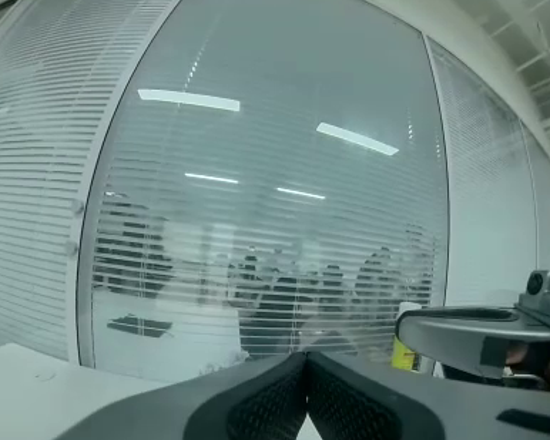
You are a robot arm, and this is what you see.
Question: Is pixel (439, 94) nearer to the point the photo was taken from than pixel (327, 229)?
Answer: No.

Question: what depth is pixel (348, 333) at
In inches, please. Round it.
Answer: 20

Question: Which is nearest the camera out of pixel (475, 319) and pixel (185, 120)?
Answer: pixel (475, 319)

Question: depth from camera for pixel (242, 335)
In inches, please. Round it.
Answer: 18

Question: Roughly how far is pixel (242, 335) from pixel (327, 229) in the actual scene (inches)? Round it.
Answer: 13

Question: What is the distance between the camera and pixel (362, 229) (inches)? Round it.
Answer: 22

